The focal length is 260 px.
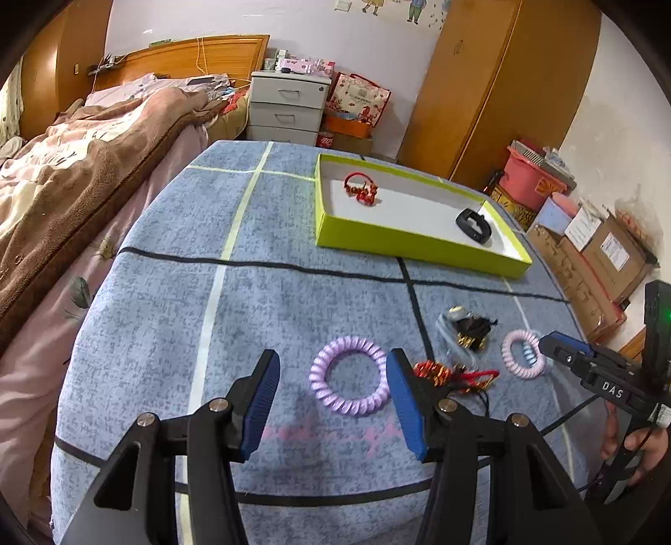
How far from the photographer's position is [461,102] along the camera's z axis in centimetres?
84.8

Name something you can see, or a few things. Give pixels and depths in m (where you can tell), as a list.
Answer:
- purple coil hair tie (349, 380)
- blue checked cloth (293, 301): 0.180 m

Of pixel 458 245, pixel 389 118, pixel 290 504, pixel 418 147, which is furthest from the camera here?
pixel 389 118

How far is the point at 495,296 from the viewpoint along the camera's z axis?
0.790ft

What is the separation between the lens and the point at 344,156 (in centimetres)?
38.7

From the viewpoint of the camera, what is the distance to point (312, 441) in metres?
0.123

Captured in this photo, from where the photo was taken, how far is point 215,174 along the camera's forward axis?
0.898 ft

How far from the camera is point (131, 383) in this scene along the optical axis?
0.363 feet

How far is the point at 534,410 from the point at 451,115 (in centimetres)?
130.7

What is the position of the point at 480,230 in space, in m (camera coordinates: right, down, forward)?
(0.222, -0.086, 0.331)

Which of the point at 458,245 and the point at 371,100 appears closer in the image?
the point at 458,245

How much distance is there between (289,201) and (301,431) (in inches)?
8.74

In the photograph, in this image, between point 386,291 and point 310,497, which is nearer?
point 310,497

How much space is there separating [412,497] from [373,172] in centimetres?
34.7

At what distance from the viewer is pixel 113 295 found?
13.8 centimetres

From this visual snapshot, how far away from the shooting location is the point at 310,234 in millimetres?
233

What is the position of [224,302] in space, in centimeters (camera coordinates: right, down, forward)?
(-7.3, 0.9, 16.6)

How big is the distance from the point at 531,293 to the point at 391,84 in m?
1.700
